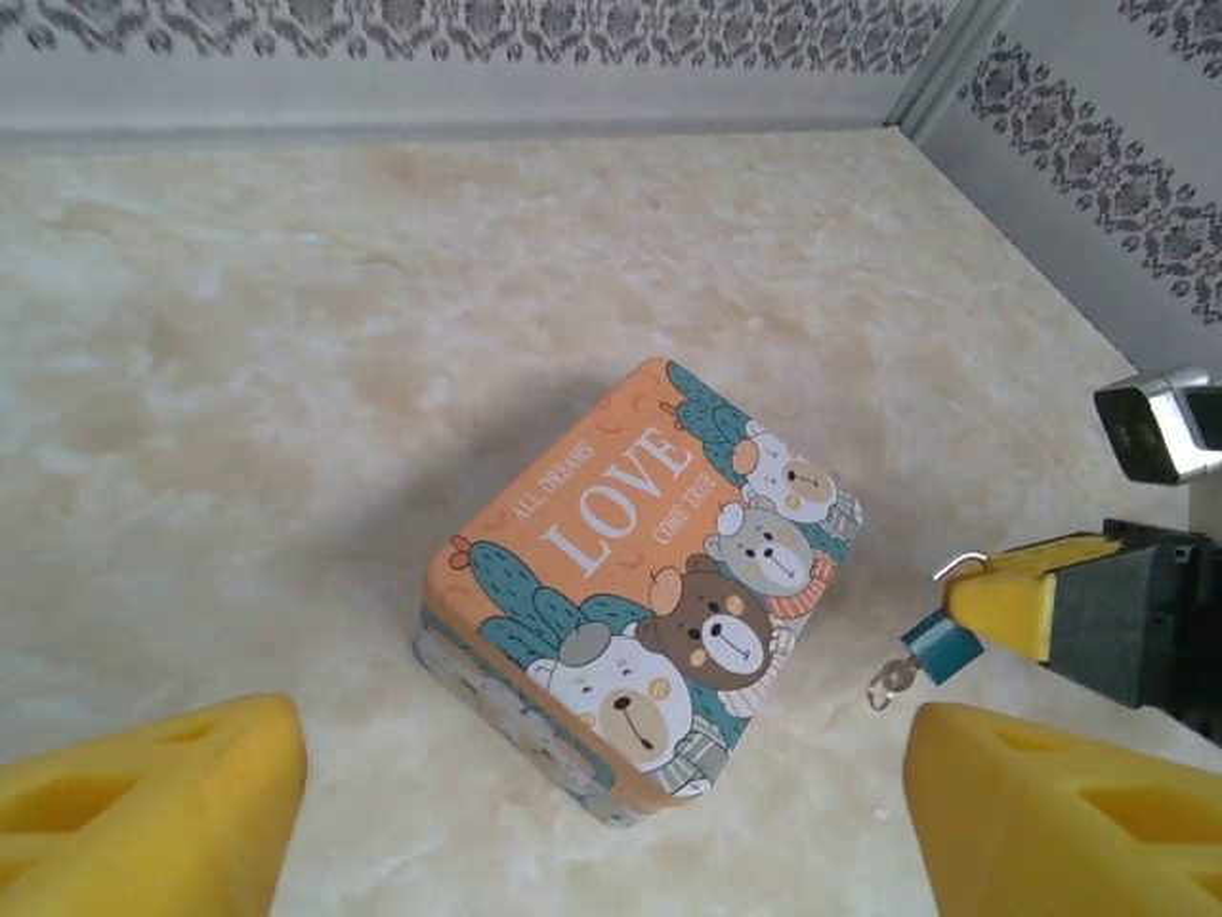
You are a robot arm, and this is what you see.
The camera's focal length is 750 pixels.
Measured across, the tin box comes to 127 mm.
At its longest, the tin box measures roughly 184 mm.
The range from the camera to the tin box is 286 mm.
